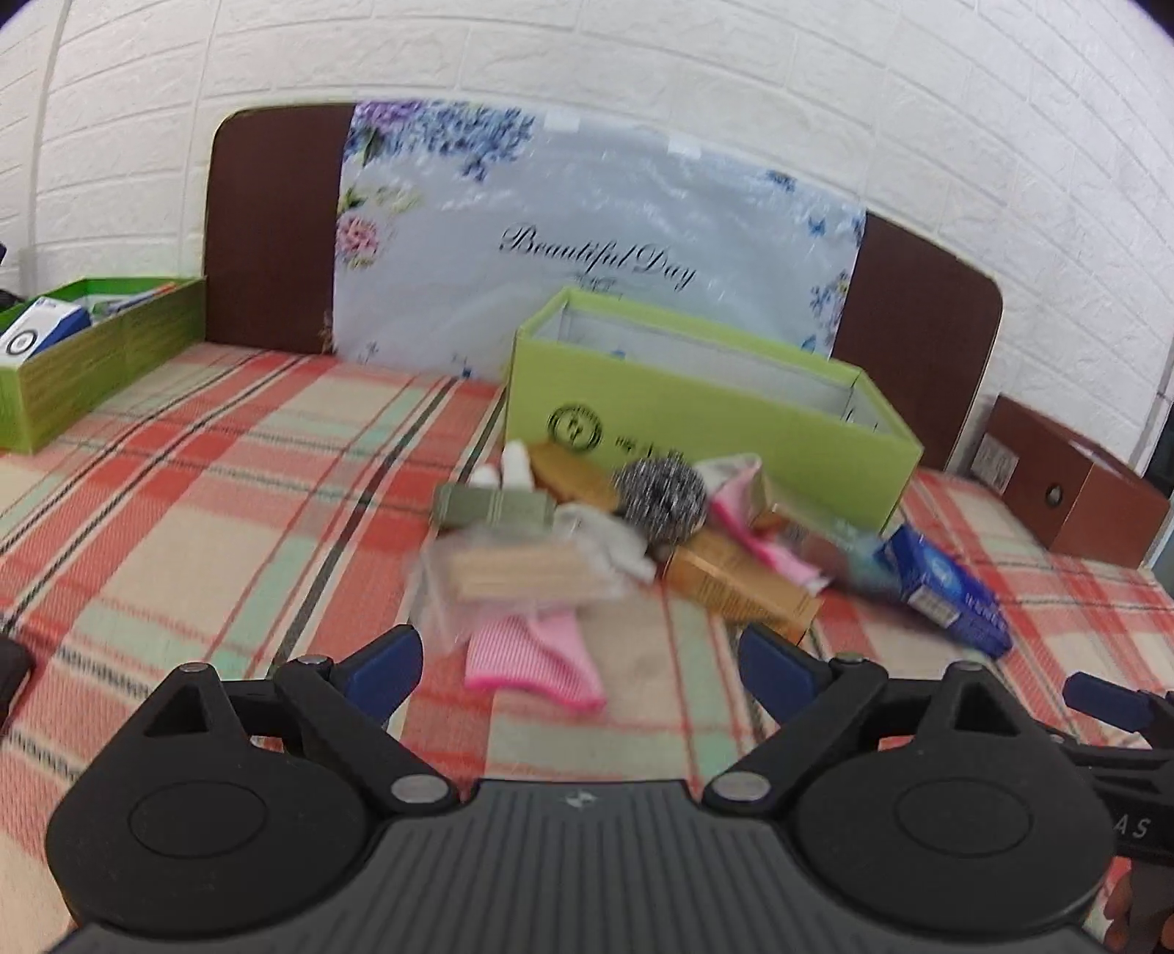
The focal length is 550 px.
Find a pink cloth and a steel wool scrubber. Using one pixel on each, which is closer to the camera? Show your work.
Pink cloth: pixel (533, 657), depth ≈ 22.2 cm
Steel wool scrubber: pixel (661, 492), depth ≈ 27.0 cm
Compare the depths: 22.2 < 27.0
Closer to the camera: pink cloth
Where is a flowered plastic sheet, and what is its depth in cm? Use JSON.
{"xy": [588, 243], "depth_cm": 44.3}
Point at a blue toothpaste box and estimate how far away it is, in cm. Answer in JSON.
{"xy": [947, 595], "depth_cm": 26.9}
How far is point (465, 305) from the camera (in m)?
0.471
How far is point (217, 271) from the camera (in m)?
0.444
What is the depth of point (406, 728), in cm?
18.8
